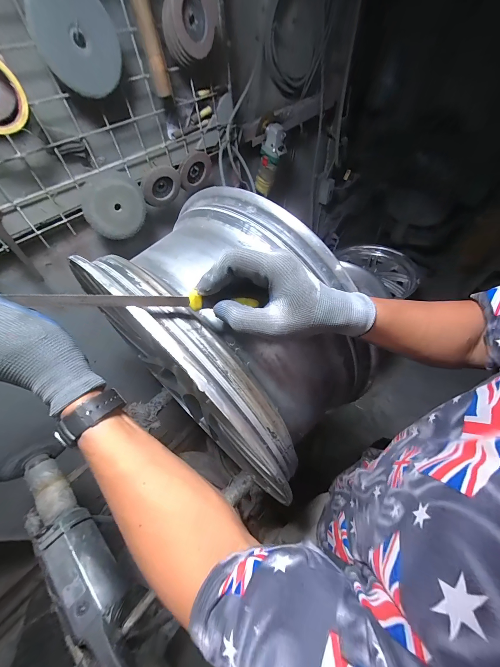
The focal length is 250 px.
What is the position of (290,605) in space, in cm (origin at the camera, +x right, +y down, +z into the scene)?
(2.4, 16.3, 15.0)

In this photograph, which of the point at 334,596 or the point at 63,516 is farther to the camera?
the point at 63,516

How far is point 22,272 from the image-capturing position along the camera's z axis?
0.493 m

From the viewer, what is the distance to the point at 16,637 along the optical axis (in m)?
0.839

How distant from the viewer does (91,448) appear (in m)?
0.219

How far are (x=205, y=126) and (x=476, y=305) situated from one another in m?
0.643

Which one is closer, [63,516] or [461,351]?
[461,351]

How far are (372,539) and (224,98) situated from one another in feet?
2.693

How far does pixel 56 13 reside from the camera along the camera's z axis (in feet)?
1.111

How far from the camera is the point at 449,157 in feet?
3.805

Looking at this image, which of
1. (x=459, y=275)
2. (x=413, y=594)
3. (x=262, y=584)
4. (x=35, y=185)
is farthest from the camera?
(x=459, y=275)

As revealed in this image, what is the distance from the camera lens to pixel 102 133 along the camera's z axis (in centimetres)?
45.7

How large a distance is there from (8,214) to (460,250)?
2011mm

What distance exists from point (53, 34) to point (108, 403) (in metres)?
0.511

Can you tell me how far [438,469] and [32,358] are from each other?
13.94 inches

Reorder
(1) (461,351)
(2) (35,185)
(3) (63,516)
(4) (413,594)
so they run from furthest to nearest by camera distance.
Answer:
(3) (63,516), (2) (35,185), (1) (461,351), (4) (413,594)

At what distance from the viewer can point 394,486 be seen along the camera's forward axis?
0.258 meters

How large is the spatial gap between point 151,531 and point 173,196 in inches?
24.85

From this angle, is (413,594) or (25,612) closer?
(413,594)

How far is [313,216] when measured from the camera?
4.051 feet

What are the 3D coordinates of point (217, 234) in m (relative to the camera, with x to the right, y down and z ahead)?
(-0.045, -0.139, 0.355)

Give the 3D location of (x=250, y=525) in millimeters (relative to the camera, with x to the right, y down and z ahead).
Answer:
(1, 699, 918)

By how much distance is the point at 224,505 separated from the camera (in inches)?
9.51
